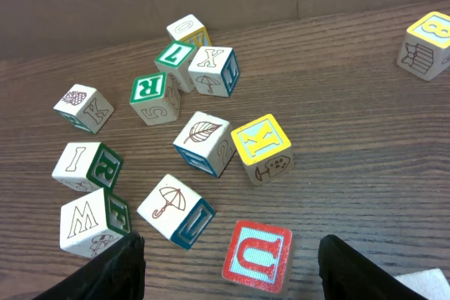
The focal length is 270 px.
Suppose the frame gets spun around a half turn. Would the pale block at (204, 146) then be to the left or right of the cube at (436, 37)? Right.
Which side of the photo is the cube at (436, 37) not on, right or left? Left.
